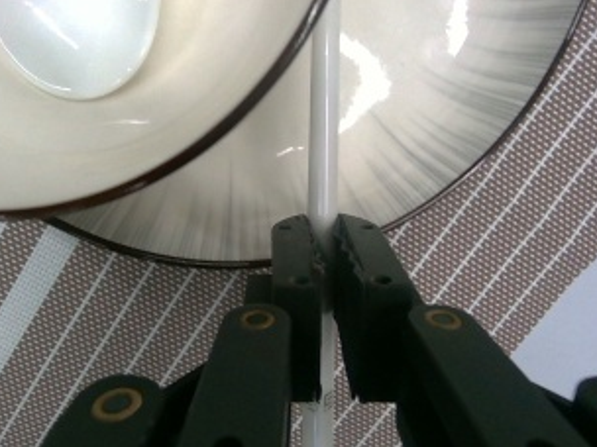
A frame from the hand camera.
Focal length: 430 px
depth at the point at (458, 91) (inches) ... 4.9
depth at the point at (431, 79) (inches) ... 5.0
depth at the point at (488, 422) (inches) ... 2.0
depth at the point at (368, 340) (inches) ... 3.0
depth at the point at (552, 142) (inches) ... 5.7
